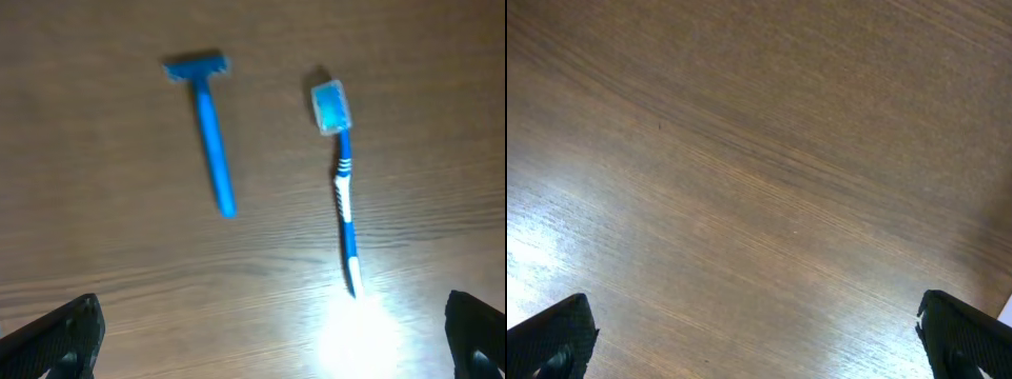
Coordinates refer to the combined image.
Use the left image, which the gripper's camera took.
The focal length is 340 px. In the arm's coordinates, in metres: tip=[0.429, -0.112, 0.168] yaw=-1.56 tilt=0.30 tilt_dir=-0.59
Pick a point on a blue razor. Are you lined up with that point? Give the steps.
Blue razor: pixel (206, 132)
Going straight down, the gripper lands at: (228, 195)
Error right in the picture ≈ -0.014 m
Error up in the picture ≈ 0.047 m
Picture right, in the arm's axes = (cos(yaw), sin(yaw)) = (cos(-1.56), sin(-1.56)) = (0.011, -1.000)
Picture up, in the arm's axes = (-sin(yaw), cos(yaw)) = (1.000, 0.011)
Move = error right · picture right + error up · picture up = -0.014 · (0.011, -1.000) + 0.047 · (1.000, 0.011) = (0.047, 0.015) m
Target = tip + move = (0.429, -0.112) + (0.047, 0.015) = (0.476, -0.097) m
Length of the move = √(0.047² + 0.015²) = 0.049 m
Lined up (within 0.02 m)? 0.049 ≥ 0.02, so no
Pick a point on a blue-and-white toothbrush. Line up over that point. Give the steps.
Blue-and-white toothbrush: pixel (341, 179)
Going straight down, the gripper lands at: (228, 195)
Error right in the picture ≈ 0.088 m
Error up in the picture ≈ 0.010 m
Picture right, in the arm's axes = (cos(yaw), sin(yaw)) = (cos(-1.56), sin(-1.56)) = (0.011, -1.000)
Picture up, in the arm's axes = (-sin(yaw), cos(yaw)) = (1.000, 0.011)
Move = error right · picture right + error up · picture up = 0.088 · (0.011, -1.000) + 0.010 · (1.000, 0.011) = (0.011, -0.088) m
Target = tip + move = (0.429, -0.112) + (0.011, -0.088) = (0.440, -0.200) m
Length of the move = √(0.011² + (-0.088)²) = 0.089 m
Lined up to begin with (within 0.02 m)? 0.089 ≥ 0.02, so no
